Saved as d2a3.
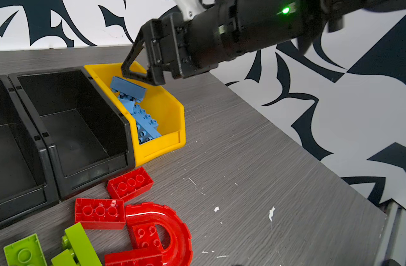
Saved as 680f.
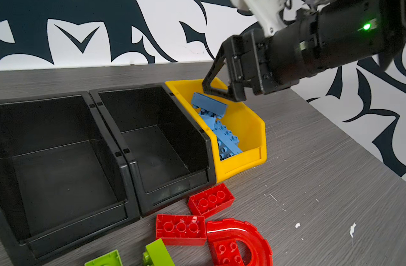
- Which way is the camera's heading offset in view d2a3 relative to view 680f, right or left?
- Right.
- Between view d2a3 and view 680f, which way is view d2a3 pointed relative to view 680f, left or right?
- Right.
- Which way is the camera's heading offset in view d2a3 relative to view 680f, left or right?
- Right.
